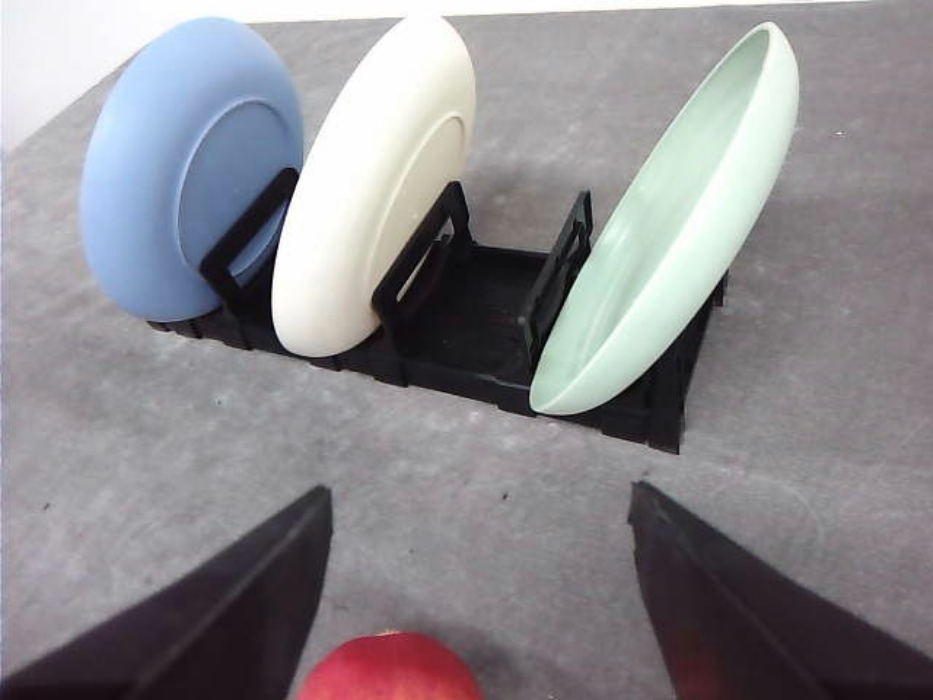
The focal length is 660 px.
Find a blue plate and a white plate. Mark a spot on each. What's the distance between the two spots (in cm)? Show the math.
Blue plate: pixel (198, 123), depth ≈ 35.6 cm
White plate: pixel (394, 137), depth ≈ 30.5 cm
Difference across the image ≈ 11.4 cm
Depth difference = 35.6 - 30.5 = 5.1 cm
Straight-line distance = √(difference across the image² + depth difference²) = √(11.4² + 5.1²) = 12.5 cm
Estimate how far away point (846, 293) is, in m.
0.38
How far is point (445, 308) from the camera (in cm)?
44.2
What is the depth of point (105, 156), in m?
0.33
